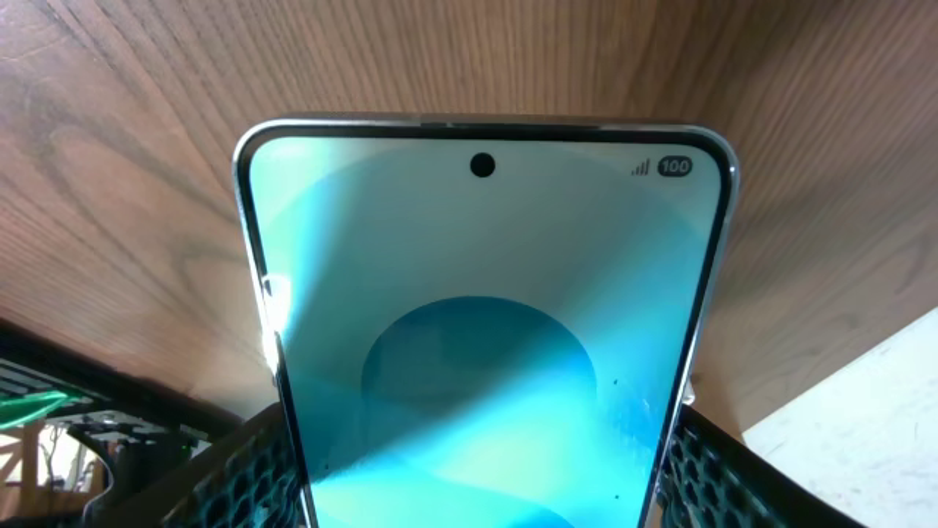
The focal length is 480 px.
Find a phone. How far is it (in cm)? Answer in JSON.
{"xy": [484, 255], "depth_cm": 7.2}
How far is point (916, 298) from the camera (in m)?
0.426
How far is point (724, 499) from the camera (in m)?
0.069
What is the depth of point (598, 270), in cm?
7.2
